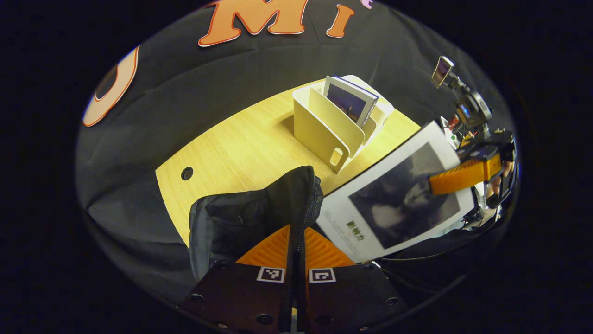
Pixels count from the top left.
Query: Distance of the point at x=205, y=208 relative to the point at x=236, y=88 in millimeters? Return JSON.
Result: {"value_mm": 482}
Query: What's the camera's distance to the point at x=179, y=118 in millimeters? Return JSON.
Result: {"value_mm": 374}
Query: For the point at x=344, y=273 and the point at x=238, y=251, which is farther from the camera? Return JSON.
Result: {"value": "point at x=238, y=251"}
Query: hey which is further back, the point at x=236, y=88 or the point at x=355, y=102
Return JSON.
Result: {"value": "point at x=236, y=88"}
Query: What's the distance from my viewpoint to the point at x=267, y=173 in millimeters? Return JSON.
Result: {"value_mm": 457}
